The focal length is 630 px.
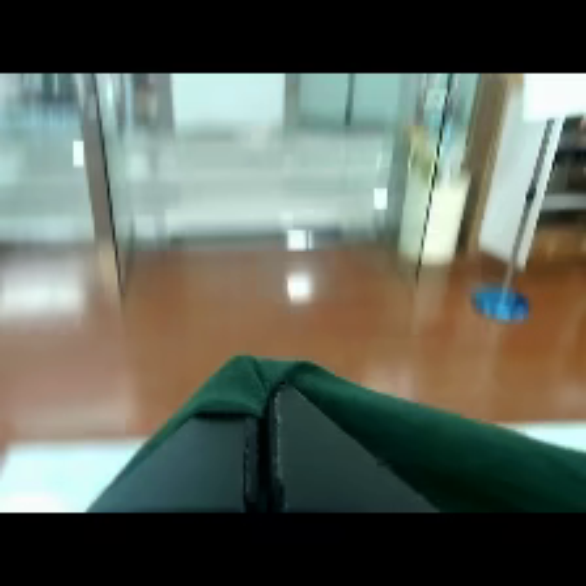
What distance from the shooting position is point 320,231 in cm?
147.0
